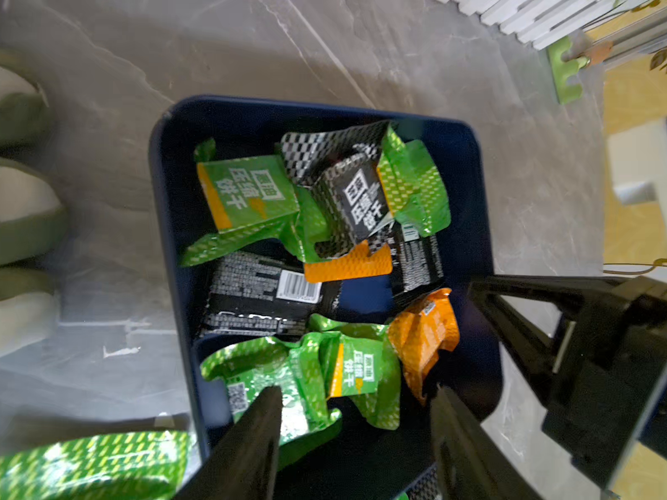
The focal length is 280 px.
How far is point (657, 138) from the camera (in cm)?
11.8
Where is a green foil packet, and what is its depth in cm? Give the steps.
Location: (410, 177)
Edges: (392, 129), (430, 235)
Size in the image = sqrt((430 - 392)^2 + (235 - 129)^2) = 113 px
Real size: about 7.4 cm
Depth = focal length * real size / size in the image = 280 * 7.4 / 113 = 18.3 cm
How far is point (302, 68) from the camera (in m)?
0.185
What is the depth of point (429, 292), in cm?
21.4
